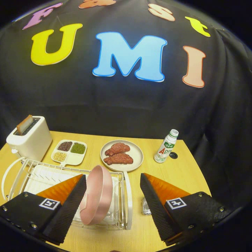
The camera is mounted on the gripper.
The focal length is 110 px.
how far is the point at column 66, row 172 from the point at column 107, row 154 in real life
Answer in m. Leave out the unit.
0.202
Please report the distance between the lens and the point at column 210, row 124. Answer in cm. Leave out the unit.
69.5
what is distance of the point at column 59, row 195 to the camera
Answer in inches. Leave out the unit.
2.9
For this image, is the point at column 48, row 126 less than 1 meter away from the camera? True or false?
true
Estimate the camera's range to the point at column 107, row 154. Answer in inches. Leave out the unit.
19.4
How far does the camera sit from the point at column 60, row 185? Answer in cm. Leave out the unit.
9.5
